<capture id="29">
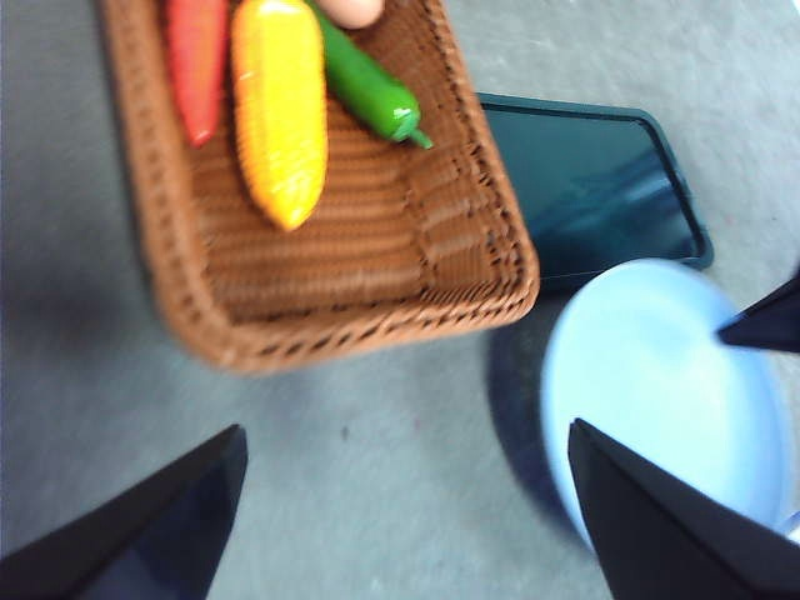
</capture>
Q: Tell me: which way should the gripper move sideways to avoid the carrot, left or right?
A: right
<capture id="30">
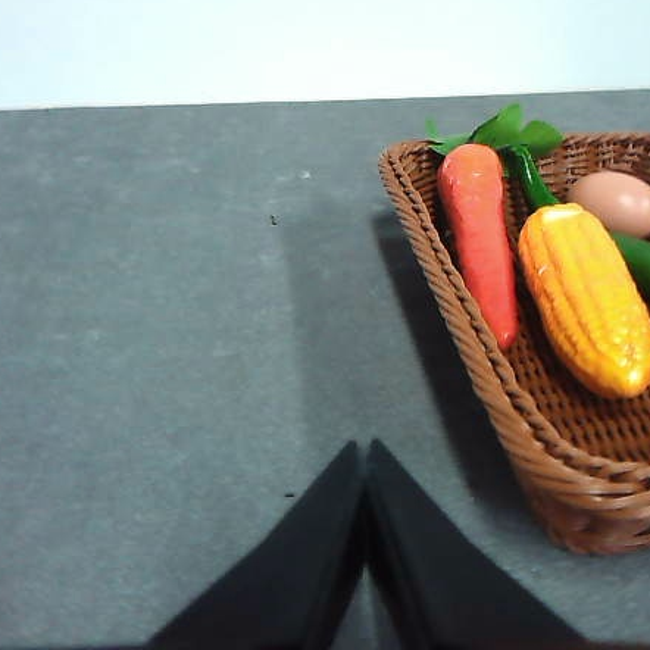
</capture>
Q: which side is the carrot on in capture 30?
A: right
